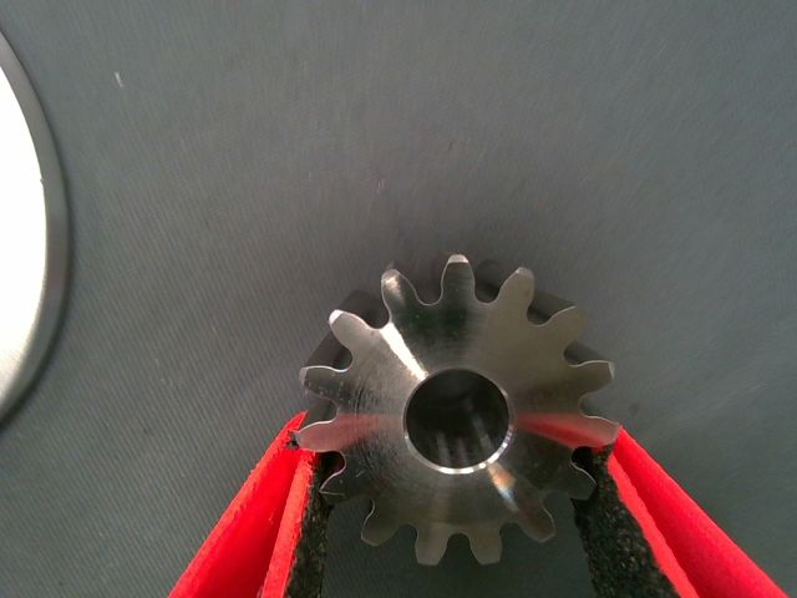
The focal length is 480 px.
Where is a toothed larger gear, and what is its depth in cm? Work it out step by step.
Position in the image: (491, 436)
Endpoints: (346, 497), (583, 315)
Size in the image = √((583 - 346)² + (497 - 315)²) = 299 px
Real size ≈ 4.6 cm
Depth = focal length × real size / size in the image = 480 × 4.6 / 299 = 7.4 cm
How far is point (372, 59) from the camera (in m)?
0.102
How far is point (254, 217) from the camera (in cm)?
10.3
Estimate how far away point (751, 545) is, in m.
0.123
